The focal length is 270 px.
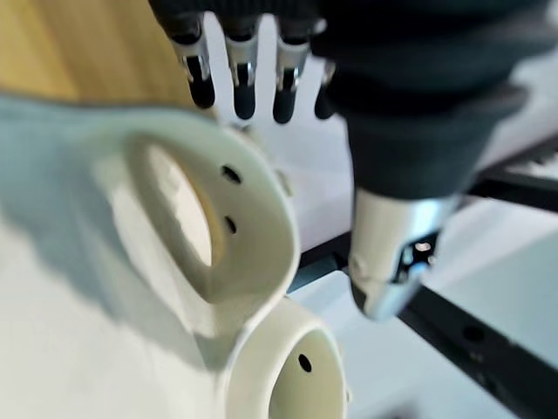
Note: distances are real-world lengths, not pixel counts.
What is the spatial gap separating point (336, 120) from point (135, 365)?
21.7cm

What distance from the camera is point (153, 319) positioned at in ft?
0.37

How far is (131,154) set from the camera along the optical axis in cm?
12.3

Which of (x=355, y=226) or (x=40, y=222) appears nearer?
(x=355, y=226)

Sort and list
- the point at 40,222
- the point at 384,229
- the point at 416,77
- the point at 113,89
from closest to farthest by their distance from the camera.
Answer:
1. the point at 416,77
2. the point at 384,229
3. the point at 40,222
4. the point at 113,89

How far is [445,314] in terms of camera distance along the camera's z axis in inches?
5.79

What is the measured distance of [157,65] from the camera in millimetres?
148

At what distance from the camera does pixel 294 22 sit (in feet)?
0.34

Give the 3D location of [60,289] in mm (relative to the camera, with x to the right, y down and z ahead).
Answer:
(-81, 22, 97)

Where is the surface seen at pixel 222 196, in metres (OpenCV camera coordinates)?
(-0.030, -0.015, 0.130)

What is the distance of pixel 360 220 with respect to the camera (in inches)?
2.70

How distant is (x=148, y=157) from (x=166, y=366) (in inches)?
3.59

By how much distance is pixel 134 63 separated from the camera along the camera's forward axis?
142 millimetres

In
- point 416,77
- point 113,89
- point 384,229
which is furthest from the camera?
point 113,89

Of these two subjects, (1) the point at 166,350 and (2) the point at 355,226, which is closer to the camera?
(2) the point at 355,226

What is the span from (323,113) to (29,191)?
0.17 meters

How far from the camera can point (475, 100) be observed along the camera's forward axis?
1.58 inches

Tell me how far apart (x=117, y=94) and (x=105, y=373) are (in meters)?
0.13

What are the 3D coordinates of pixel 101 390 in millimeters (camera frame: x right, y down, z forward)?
(-69, 61, 102)

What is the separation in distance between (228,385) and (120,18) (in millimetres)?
178

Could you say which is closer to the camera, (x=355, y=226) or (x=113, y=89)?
(x=355, y=226)

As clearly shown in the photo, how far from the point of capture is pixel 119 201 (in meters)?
0.12

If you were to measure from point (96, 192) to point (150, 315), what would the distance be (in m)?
0.06
